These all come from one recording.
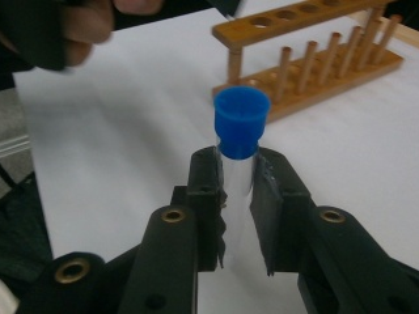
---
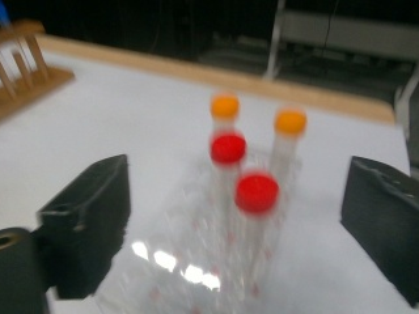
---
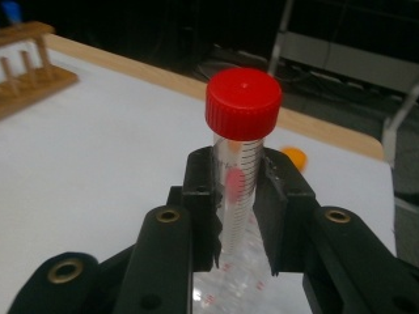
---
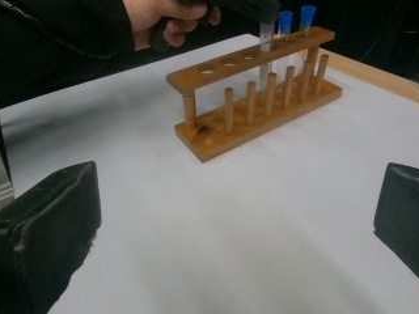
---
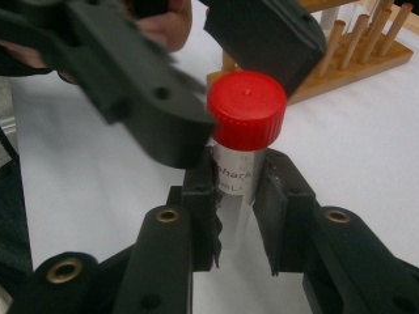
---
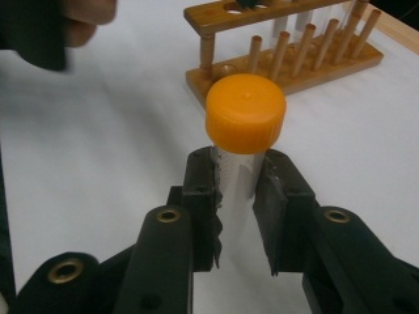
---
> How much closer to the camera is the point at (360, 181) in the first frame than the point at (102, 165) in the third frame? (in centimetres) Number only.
9.4
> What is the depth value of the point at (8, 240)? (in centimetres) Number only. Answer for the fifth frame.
25.0
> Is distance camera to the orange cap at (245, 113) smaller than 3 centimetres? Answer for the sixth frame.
no
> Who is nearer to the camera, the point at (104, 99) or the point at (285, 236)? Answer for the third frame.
point at (285, 236)
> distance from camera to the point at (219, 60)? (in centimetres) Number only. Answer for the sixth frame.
35.4
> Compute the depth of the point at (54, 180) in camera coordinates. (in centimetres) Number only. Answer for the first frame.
25.3
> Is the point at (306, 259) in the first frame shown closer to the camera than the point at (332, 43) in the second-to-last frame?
yes
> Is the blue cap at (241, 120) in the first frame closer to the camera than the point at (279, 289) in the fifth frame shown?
yes
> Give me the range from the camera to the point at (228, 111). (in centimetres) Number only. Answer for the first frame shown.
6.9
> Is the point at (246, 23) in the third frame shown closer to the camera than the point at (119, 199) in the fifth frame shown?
no
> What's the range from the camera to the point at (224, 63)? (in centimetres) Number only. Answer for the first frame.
37.8
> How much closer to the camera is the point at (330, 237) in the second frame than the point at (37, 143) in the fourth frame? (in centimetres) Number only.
11.6
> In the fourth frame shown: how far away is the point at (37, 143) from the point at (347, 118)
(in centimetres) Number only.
41.4
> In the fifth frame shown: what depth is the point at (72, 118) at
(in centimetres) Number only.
28.1
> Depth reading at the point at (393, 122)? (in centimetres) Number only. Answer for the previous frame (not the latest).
27.9
